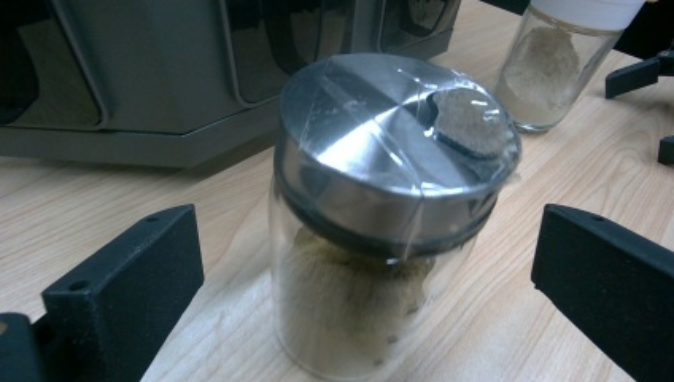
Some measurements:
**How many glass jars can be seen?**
There are two glass jars.

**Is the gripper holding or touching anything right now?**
No, the gripper's jaws are open and not touching anything.

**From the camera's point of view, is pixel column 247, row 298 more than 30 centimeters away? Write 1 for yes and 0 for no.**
0

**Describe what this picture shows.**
A glass shaker with a shiny metal lid and brownish powder inside stands on a light wood-grain surface between two open black gripper jaws, with a dark grey angular object and another jar of powder behind it.

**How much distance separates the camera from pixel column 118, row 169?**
That's 16.7 centimeters.

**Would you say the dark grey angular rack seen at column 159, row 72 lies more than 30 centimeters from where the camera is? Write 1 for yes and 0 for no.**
0

